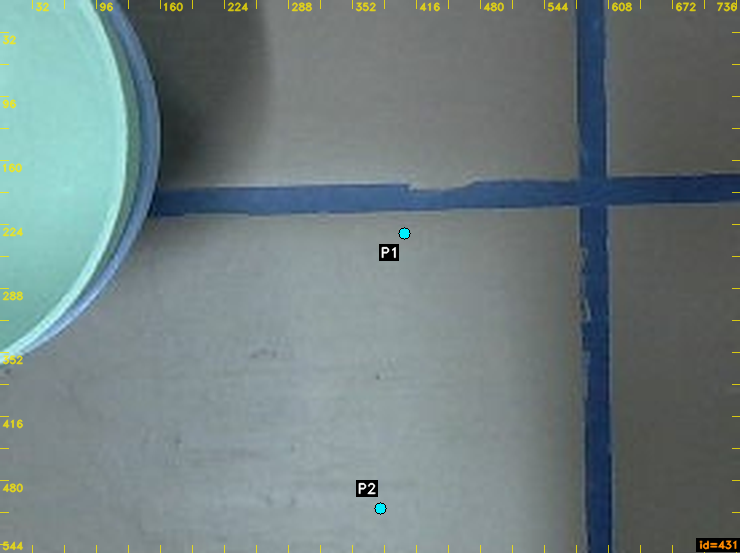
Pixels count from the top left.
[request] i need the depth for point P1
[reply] 18.7 inches
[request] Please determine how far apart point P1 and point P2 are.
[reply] 4.3 inches
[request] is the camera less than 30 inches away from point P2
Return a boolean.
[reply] True
